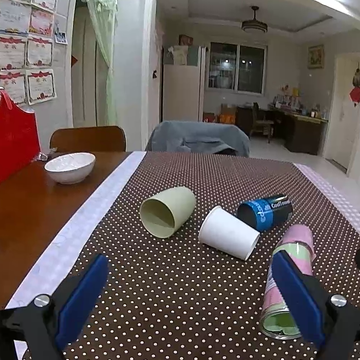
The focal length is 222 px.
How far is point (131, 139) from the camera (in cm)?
245.5
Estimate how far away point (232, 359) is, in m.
0.199
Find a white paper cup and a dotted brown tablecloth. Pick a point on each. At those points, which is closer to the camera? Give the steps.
White paper cup: at (228, 233), depth ≈ 34.6 cm
Dotted brown tablecloth: at (187, 295), depth ≈ 28.9 cm
Comparison: 28.9 < 34.6
Answer: dotted brown tablecloth
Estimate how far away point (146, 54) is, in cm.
201.8
